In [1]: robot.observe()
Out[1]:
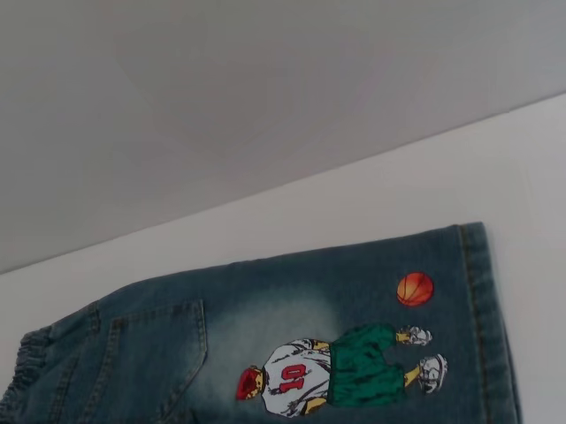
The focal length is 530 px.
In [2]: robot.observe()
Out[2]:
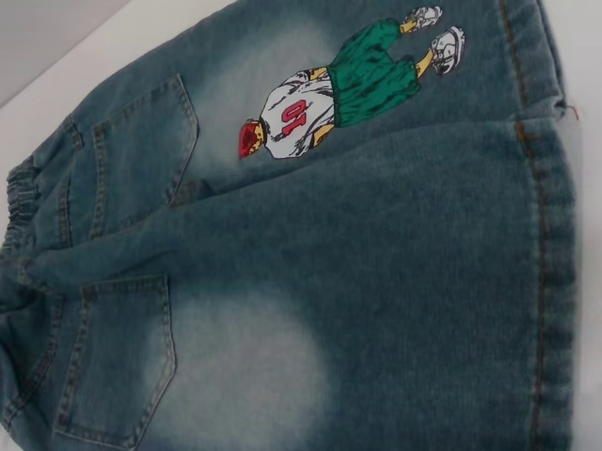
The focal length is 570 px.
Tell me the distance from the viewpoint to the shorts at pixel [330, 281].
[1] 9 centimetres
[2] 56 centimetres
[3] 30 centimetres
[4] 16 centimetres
3
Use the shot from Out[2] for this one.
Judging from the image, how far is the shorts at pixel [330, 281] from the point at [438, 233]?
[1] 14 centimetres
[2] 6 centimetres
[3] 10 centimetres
2
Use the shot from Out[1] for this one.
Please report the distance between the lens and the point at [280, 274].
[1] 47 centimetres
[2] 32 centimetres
1
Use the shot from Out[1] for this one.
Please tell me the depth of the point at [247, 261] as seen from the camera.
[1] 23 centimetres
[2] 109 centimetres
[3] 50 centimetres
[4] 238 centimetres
3
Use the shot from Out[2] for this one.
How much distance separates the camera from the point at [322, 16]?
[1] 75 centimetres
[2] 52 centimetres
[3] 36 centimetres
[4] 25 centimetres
3
